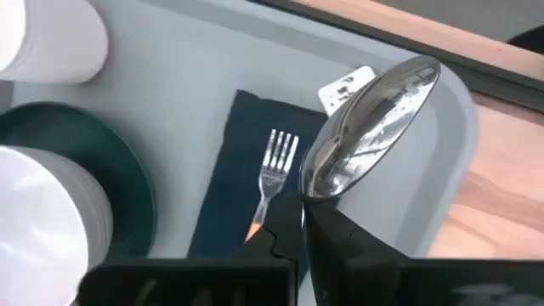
The maximum extent of the metal spoon at x=374, y=127 is roughly 2.7 inches.
From the image, the width of the metal spoon at x=374, y=127 is estimated at 0.9 inches.
From where the picture was taken, the fork at x=274, y=166 is about 10.4 inches away.
The distance of the metal spoon at x=374, y=127 from the bowl at x=42, y=225 is about 13.6 inches.
In the depth comparison of the metal spoon at x=374, y=127 and the bowl at x=42, y=225, the closer one is the metal spoon.
